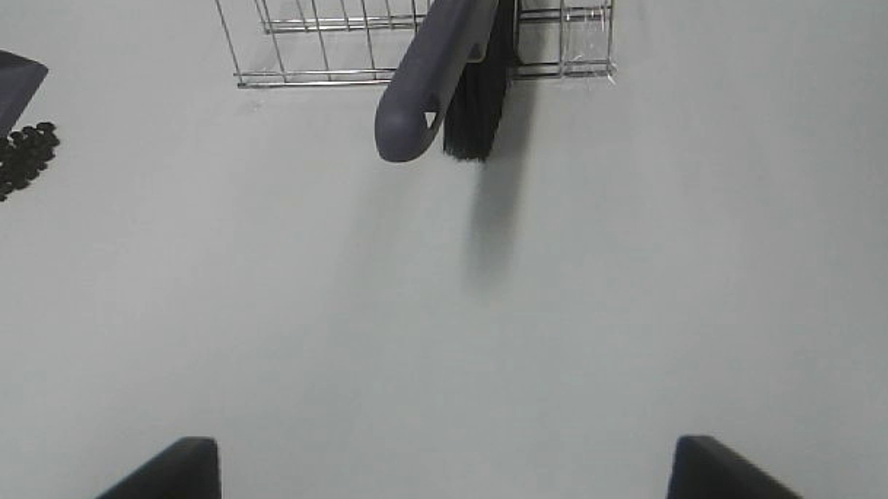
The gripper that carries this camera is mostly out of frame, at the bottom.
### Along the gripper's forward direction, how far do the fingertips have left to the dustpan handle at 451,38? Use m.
About 0.28m.

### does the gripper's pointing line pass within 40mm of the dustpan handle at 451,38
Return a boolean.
False

